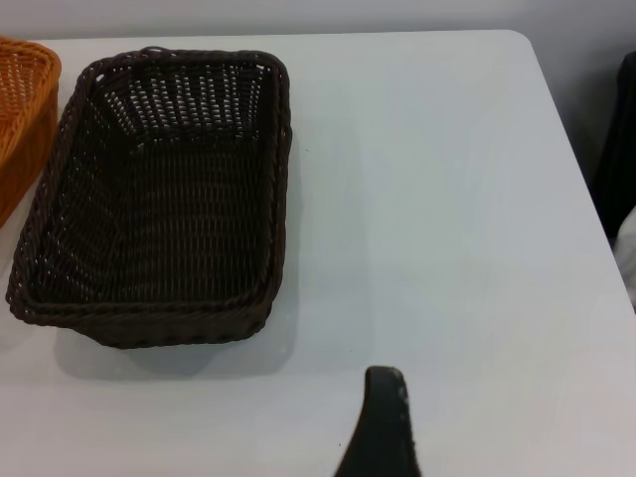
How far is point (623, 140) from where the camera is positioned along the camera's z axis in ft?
2.812

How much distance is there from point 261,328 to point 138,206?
0.179m

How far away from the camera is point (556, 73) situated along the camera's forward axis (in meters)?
0.828

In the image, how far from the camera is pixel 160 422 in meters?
0.462

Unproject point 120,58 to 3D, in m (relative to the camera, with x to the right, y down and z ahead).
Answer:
(-0.184, -0.178, 0.583)

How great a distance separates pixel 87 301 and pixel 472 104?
1.412ft

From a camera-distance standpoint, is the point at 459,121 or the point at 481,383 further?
the point at 459,121

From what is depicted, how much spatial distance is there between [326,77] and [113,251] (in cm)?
29.9

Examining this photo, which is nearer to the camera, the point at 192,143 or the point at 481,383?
the point at 481,383

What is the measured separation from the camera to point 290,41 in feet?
2.303

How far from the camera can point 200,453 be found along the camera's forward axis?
0.449 metres

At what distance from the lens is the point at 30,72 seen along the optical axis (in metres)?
0.637

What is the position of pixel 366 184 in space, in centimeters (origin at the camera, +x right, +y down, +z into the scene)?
(5.2, -5.7, 58.5)

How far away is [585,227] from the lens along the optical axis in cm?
56.0

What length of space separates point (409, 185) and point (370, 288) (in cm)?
12.2

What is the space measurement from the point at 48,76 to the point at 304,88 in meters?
0.256

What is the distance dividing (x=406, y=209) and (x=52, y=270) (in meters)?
0.310

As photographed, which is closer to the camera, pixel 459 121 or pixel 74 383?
pixel 74 383

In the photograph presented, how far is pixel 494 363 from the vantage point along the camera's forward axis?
48.5 centimetres

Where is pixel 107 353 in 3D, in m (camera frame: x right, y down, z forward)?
(-0.167, 0.089, 0.495)

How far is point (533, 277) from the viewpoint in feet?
1.737
